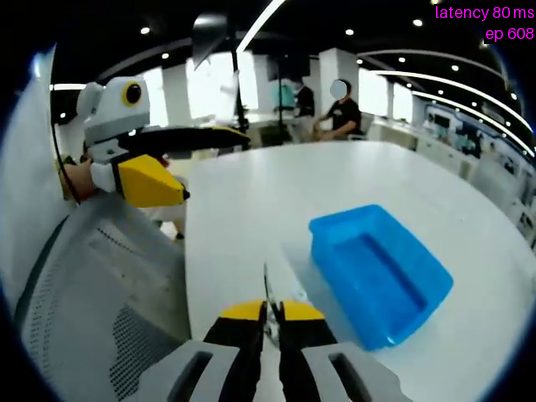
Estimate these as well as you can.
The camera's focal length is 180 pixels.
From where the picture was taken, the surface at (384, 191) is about three hundred seventy-eight millimetres away.
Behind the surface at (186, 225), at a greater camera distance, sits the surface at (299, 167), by two hundred nine millimetres.
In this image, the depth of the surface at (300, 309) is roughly eighty-seven millimetres.
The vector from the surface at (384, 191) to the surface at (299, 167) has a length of two hundred fifty-two millimetres.
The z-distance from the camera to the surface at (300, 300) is one hundred eighty-one millimetres.
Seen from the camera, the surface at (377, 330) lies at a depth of one hundred seven millimetres.
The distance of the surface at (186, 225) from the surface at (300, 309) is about two hundred seventy-nine millimetres.
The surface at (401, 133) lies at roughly two thousand two hundred sixty-three millimetres from the camera.
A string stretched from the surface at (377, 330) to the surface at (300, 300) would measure ninety-three millimetres.
